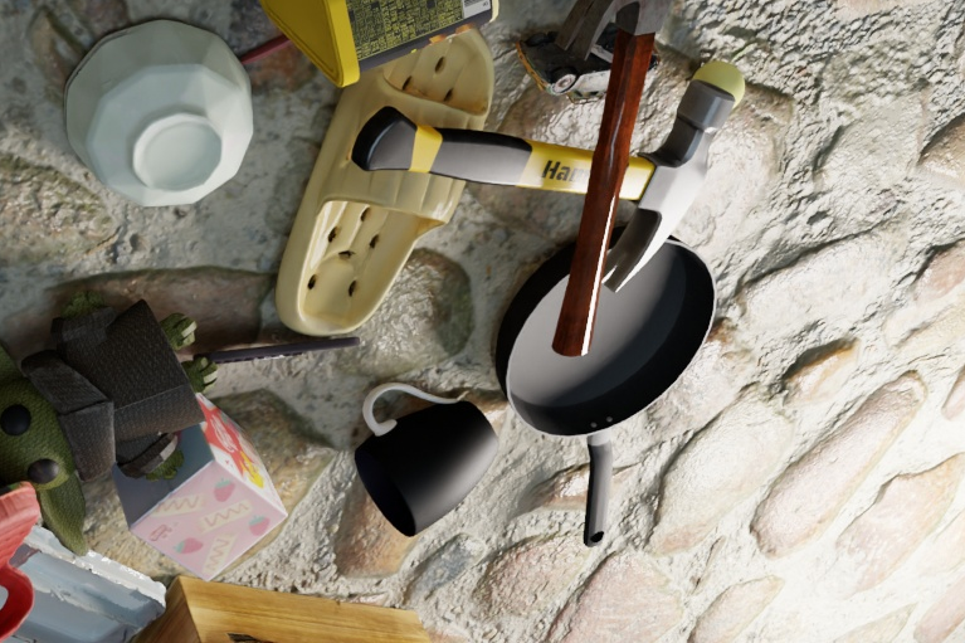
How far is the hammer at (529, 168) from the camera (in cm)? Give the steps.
Edge pixels: (352, 161), (707, 161)
True size across the line of sight: about 24.2 cm
Size in the image = 707 - 352 = 355 px
Focal length: about 1150 px
Distance from the camera = focal length * true size / size in the image = 1150 * 24.2 / 355 = 78.4 cm
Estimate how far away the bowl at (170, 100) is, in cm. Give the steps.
Edge pixels: (65, 114), (253, 114)
True size across the line of sight: about 11.4 cm
Size in the image = 253 - 65 = 188 px
Distance from the camera = focal length * true size / size in the image = 1150 * 11.4 / 188 = 69.7 cm
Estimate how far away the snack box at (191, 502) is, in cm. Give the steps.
Edge pixels: (116, 467), (215, 577)
True size across the line of sight: about 10.6 cm
Size in the image = sqrt((215 - 116)^2 + (577 - 467)^2) = 148 px
Distance from the camera = focal length * true size / size in the image = 1150 * 10.6 / 148 = 82.4 cm
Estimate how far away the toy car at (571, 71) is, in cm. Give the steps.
Edge pixels: (515, 49), (614, 49)
True size across the line of sight: about 7.0 cm
Size in the image = 614 - 515 = 99 px
Distance from the camera = focal length * true size / size in the image = 1150 * 7.0 / 99 = 81.3 cm
